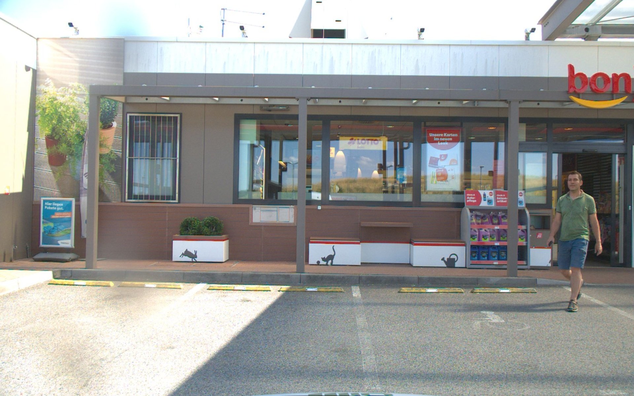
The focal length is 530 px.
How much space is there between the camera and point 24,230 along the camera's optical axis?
10554 mm

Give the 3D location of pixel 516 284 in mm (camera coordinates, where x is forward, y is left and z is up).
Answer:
(8900, -3248, -1424)

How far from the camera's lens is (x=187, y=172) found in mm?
10891

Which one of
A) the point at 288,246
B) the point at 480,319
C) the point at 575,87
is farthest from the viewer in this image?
the point at 288,246

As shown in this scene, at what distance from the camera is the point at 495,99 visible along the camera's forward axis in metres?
9.26

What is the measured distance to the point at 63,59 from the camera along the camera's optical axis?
36.1 feet

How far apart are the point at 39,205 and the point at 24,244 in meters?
0.80

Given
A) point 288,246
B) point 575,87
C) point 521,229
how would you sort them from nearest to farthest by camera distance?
point 575,87 < point 521,229 < point 288,246

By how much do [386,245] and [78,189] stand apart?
20.9ft

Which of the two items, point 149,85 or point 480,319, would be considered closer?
point 480,319

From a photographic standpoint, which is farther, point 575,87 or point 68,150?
point 68,150

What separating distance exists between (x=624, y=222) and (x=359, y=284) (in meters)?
5.97

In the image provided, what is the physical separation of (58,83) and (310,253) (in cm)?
614

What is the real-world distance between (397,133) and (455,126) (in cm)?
195

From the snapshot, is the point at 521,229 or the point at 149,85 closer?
the point at 521,229

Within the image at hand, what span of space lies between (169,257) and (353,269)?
380 cm

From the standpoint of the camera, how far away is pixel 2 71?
9.78m

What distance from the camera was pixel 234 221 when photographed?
10814 mm

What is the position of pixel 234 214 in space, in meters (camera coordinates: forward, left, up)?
(10.81, 1.79, -0.38)

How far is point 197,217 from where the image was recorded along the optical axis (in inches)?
425

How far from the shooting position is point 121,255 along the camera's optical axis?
10844mm

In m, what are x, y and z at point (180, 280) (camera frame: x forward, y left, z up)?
(9.03, 2.41, -1.38)

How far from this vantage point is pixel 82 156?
1090 centimetres
